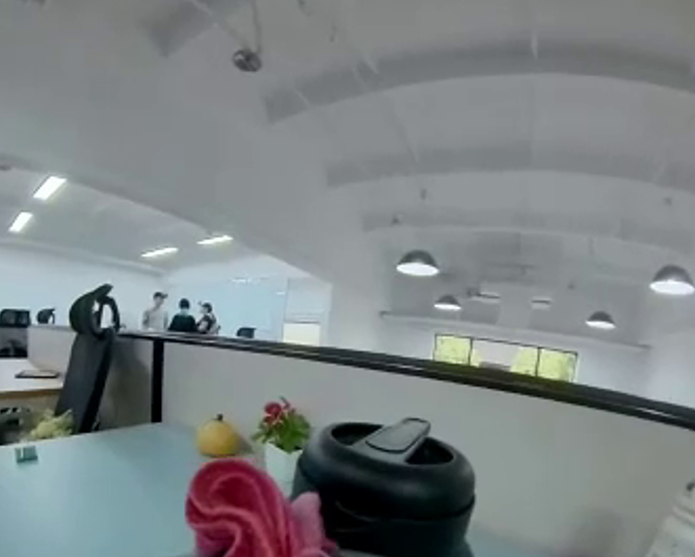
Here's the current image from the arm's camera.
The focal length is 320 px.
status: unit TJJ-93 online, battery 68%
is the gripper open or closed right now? can't tell, no jaws clearly visible
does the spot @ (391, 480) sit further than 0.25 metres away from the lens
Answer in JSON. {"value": false}
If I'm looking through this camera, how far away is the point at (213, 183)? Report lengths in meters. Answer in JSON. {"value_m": 3.35}
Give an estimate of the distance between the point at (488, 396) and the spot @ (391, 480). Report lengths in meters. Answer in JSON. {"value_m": 0.43}
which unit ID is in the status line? TJJ-93
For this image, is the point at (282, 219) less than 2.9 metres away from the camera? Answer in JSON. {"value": false}
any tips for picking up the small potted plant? Grip it by the pot rather than the petals or leaves, and keep it upright.
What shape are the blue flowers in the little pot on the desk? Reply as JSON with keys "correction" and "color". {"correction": "the flowers in the pot aren't blue", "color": "red"}
